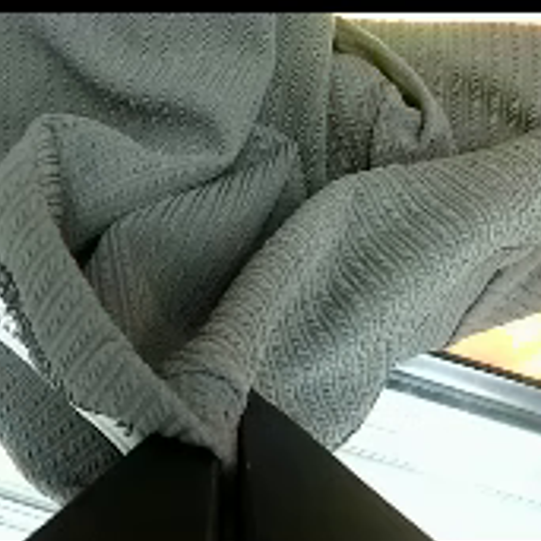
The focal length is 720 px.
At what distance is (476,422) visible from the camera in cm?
36.3

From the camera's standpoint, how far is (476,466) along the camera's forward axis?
1.215 feet

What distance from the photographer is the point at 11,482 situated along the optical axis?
1.326 feet

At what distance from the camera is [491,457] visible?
0.368m

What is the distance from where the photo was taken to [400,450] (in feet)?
1.220

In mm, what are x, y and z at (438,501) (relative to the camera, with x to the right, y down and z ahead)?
(88, 121, 379)

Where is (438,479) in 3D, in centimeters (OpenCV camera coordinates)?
(8.7, 10.8, 37.5)

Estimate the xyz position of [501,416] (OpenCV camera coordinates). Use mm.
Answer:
(113, 72, 360)

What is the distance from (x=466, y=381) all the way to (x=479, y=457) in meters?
0.043

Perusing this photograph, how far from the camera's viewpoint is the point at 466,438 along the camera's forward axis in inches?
14.41

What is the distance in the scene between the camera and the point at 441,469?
1.223ft

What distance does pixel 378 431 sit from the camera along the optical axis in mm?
370

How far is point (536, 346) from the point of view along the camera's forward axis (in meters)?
0.347
